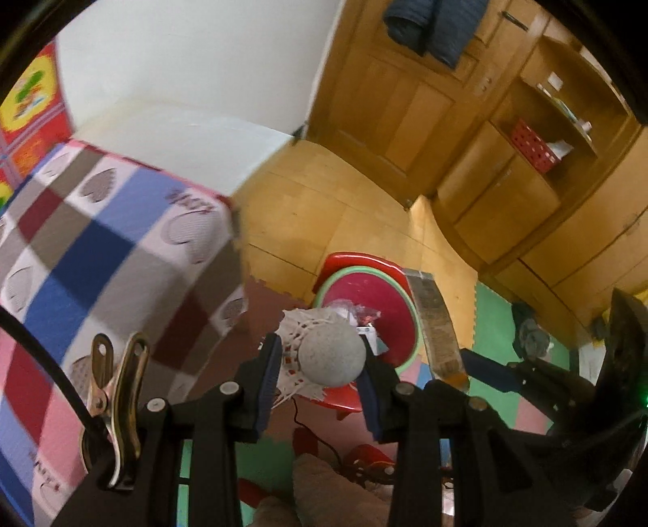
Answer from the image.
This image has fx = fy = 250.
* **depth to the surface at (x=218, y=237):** 21.3cm.
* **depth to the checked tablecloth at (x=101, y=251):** 15.7cm.
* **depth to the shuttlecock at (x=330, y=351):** 8.5cm.
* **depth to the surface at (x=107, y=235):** 16.5cm.
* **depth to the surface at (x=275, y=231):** 114.4cm.
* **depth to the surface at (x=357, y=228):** 126.4cm.
